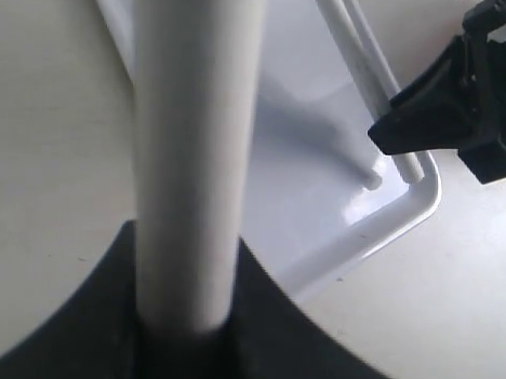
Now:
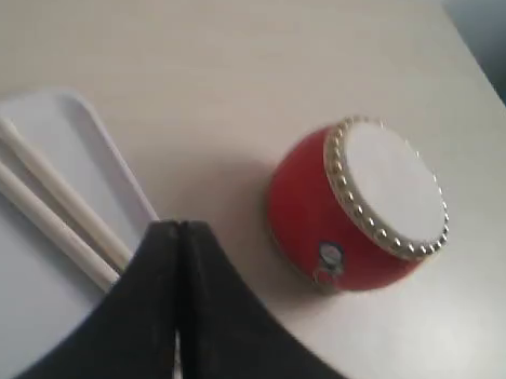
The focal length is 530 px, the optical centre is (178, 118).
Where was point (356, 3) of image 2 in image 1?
out of view
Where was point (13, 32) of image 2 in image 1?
out of view
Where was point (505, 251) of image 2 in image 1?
out of view
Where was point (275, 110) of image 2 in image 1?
out of view
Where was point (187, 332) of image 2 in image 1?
on the gripper
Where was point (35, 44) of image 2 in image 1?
out of view
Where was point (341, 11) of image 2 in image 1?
out of view
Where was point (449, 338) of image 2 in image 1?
out of view
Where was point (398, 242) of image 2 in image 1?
out of view
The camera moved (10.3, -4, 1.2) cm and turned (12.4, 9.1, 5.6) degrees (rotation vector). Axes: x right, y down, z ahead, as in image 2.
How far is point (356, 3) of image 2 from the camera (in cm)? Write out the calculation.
Match in image 1: out of view, so can't triangulate
Estimated depth: about 74.7 cm
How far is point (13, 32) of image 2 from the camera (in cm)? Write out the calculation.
Match in image 1: out of view, so can't triangulate
Estimated depth: about 43.7 cm
